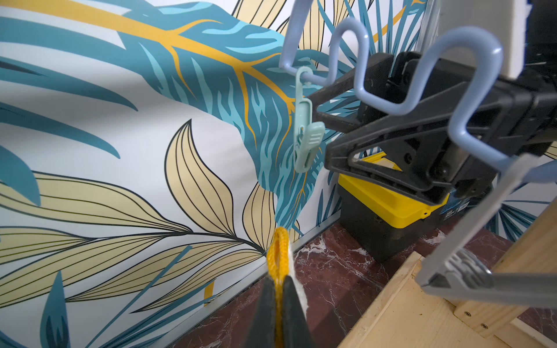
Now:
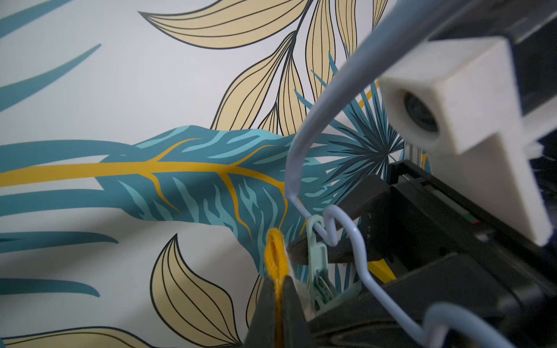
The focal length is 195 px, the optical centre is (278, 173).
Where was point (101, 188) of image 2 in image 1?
[122, 46]
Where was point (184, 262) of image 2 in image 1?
[195, 149]
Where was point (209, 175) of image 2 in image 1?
[225, 67]
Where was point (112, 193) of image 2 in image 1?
[134, 56]
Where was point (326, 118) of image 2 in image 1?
moved
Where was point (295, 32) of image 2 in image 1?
out of view
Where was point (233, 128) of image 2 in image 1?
[253, 22]
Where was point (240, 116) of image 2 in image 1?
[260, 11]
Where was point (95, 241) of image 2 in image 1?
[117, 102]
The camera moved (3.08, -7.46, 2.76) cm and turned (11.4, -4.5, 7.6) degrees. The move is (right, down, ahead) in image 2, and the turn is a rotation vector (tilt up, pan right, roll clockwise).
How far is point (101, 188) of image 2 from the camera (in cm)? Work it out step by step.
Match in image 1: (122, 46)
Lens distortion: small, but non-square pixels can throw off triangulation
Depth ≈ 20.7 cm
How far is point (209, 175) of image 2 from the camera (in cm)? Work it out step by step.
Match in image 1: (225, 67)
Lens distortion: small, but non-square pixels can throw off triangulation
Depth ≈ 27.2 cm
